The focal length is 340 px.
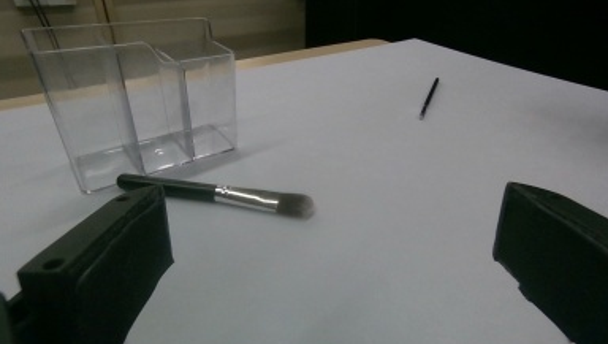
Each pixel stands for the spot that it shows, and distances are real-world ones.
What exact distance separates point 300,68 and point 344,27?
1.152 metres

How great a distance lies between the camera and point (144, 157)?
0.251 m

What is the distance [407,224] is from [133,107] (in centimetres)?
20.4

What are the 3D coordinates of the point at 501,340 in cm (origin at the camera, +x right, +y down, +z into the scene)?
(10.1, 8.6, 17.6)

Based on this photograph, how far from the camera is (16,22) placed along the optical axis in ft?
3.550

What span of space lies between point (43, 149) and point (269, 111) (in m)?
0.209

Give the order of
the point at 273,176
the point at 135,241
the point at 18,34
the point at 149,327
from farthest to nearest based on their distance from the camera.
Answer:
the point at 18,34 → the point at 273,176 → the point at 149,327 → the point at 135,241

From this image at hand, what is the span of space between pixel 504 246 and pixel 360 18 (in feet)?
5.197

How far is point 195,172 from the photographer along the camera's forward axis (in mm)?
273

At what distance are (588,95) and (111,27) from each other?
0.595 meters

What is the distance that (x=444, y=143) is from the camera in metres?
0.344

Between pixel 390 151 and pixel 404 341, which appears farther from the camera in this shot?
pixel 390 151

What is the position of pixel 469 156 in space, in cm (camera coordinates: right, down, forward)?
(15.7, -1.5, 32.9)

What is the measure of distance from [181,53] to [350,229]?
204 millimetres

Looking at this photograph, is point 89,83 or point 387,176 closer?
point 89,83

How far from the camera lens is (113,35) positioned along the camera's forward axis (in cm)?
25.2

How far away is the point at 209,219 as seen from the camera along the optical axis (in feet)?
0.750

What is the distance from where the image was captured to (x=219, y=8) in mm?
1543

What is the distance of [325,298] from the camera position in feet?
0.611

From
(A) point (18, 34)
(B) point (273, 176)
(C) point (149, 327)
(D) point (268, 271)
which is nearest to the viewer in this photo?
(C) point (149, 327)

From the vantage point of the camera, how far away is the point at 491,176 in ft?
0.990

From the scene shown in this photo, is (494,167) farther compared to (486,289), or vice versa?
(494,167)

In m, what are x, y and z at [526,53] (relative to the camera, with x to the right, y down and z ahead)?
(0.626, -0.335, 0.973)
